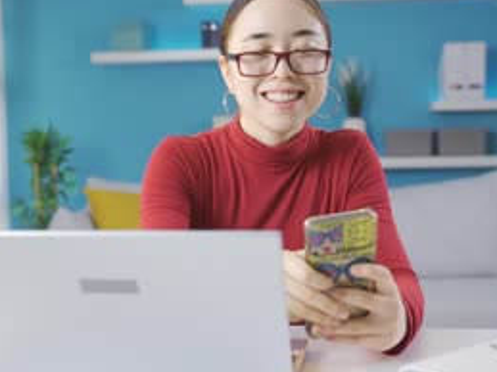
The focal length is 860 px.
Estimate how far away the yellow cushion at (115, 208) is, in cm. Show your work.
Edge pixels: (89, 208), (140, 208)
Physical span ≈ 19.5 cm
Span in the image = 140 - 89 = 51 px
Distance from the camera = focal length * physical span / span in the image = 860 * 19.5 / 51 = 328.8 cm
